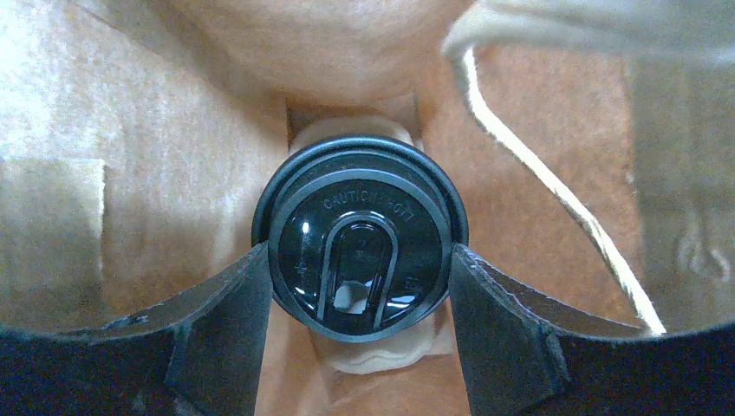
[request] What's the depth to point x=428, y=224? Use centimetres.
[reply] 14.2 cm.
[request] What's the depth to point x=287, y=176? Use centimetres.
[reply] 14.6 cm.
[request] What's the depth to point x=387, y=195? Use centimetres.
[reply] 14.3 cm.
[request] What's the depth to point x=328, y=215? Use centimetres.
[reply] 14.3 cm.
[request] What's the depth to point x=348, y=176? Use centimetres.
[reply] 14.1 cm.
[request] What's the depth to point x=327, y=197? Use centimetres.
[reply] 14.3 cm.
